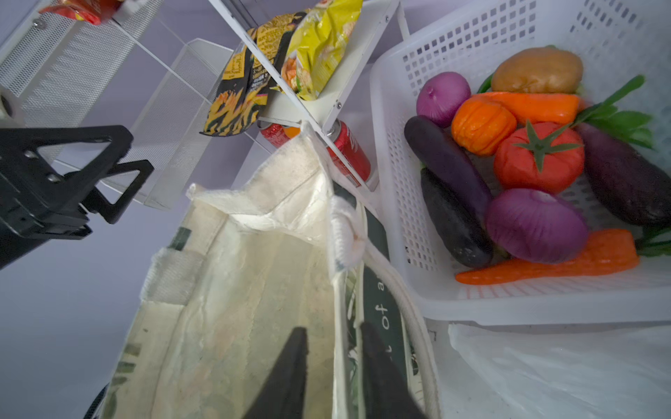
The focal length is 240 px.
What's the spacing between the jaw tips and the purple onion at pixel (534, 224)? about 207 millimetres
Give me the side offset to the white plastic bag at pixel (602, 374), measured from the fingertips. right: 198 millimetres
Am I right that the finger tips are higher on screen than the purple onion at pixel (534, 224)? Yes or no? no
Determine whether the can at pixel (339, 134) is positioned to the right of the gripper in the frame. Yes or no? yes
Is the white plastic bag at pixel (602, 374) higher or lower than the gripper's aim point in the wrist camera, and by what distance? down: 94 millimetres
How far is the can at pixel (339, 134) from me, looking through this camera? about 327 millimetres
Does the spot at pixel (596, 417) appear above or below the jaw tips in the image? below
